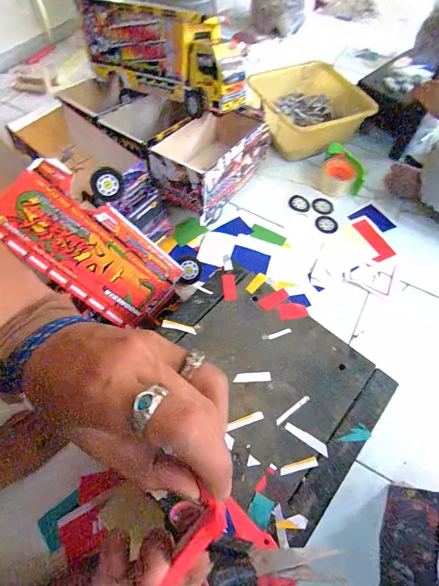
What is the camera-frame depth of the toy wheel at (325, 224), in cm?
75.9
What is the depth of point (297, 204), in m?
0.777
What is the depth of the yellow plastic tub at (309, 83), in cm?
87.1
